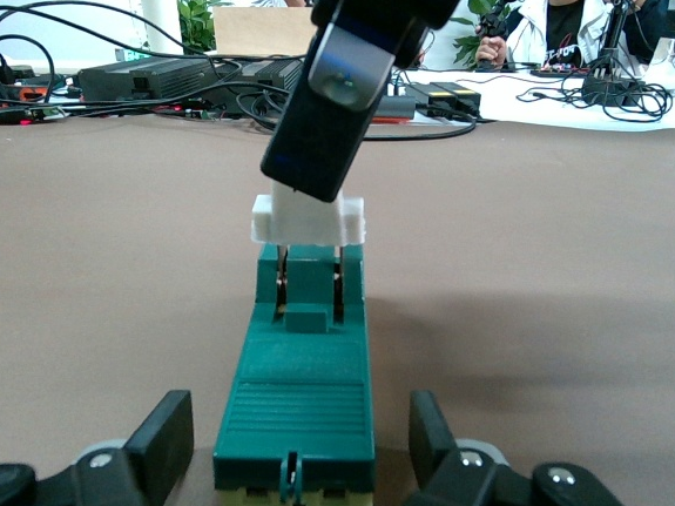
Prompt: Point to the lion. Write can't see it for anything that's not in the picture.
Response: can't see it

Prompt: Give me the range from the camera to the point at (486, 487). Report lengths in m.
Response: 0.100m.

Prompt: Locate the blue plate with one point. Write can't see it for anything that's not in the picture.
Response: can't see it

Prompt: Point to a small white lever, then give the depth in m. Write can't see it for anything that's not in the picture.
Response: (306, 220), 0.167m

